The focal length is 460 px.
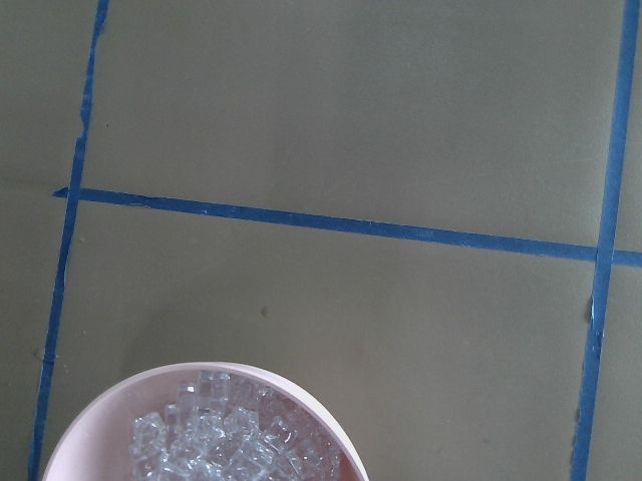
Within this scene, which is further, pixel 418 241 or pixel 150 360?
pixel 150 360

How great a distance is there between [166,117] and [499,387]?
32.3cm

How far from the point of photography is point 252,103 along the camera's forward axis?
1.181ft

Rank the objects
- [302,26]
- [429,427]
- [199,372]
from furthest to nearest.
[302,26] > [429,427] > [199,372]

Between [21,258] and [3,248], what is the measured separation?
0.062 feet

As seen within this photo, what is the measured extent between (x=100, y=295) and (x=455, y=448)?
0.294 m

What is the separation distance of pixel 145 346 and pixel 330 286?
0.503 ft

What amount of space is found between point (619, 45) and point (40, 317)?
485 mm

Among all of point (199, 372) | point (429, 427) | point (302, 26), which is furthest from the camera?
point (302, 26)

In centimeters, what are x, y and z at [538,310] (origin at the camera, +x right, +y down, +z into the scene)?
(15.1, 5.0, 32.5)

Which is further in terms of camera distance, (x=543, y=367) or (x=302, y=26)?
(x=302, y=26)

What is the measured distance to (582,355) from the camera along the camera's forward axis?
32.0 centimetres

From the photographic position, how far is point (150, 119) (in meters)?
0.371

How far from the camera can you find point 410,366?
335mm

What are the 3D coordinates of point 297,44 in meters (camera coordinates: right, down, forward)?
(-0.019, -0.150, 0.357)

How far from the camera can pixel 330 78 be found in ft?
1.156

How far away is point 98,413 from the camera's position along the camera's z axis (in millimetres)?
275

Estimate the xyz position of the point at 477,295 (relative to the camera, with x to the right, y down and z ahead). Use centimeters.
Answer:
(11.1, 4.0, 33.1)

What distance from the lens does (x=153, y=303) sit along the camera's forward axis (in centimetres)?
36.4

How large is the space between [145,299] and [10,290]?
0.120 metres

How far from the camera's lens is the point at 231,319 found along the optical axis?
35.5cm

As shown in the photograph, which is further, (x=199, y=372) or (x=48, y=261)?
(x=48, y=261)

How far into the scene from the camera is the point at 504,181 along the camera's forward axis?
13.06 inches
